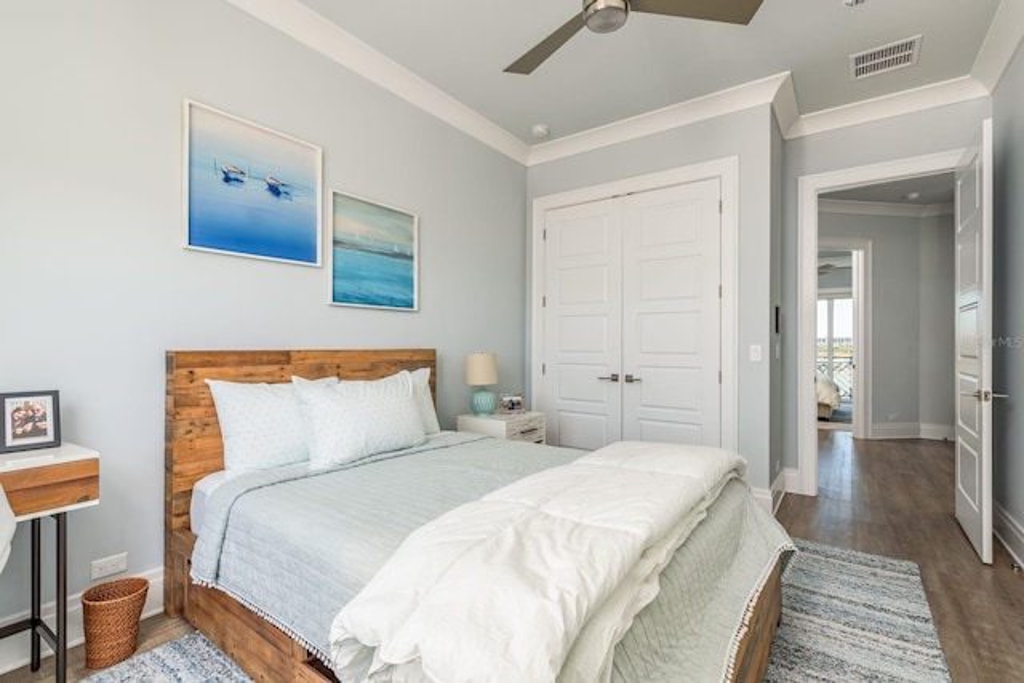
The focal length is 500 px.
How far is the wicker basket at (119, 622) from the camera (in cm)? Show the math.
Endpoints: (116, 578), (116, 664)
Physical size ≈ 30.9 cm
Size in the image = 664 − 578 = 86 px
Distance = focal length × physical size / size in the image = 500 × 30.9 / 86 = 179.7 cm
